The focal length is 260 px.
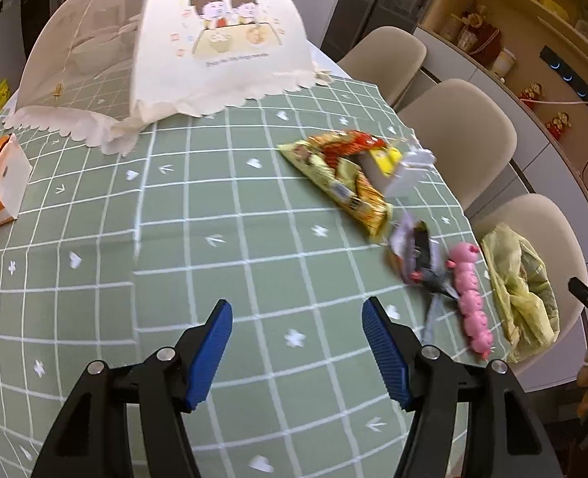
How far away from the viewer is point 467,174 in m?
0.69

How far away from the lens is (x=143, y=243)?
0.642 feet

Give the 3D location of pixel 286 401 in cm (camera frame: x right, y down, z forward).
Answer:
(-0.6, 12.3, 16.5)

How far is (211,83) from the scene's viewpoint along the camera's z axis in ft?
0.95

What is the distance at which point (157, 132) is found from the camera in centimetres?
26.2

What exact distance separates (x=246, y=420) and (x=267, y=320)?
0.272 feet

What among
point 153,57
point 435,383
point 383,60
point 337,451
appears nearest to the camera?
point 435,383

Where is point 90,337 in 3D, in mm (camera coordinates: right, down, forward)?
(-165, 79, 144)

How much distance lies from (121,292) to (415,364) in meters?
0.21

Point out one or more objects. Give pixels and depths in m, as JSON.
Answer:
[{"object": "food cover", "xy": [215, 48], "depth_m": 0.270}, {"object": "purple wrapper", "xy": [414, 251], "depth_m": 0.236}, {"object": "pink caterpillar toy", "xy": [470, 292], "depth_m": 0.236}, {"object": "yellow snack wrapper", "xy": [339, 176], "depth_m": 0.278}, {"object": "white carton", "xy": [406, 172], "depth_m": 0.261}]

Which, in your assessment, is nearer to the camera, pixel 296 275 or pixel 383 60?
pixel 296 275

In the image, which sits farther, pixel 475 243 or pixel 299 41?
pixel 299 41

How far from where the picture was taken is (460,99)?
25.51 inches

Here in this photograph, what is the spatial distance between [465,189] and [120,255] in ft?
2.98

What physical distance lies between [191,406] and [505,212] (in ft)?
1.79

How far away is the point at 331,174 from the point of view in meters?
0.26

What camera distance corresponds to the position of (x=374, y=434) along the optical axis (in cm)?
16.1

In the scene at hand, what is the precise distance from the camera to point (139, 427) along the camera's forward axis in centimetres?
12.2
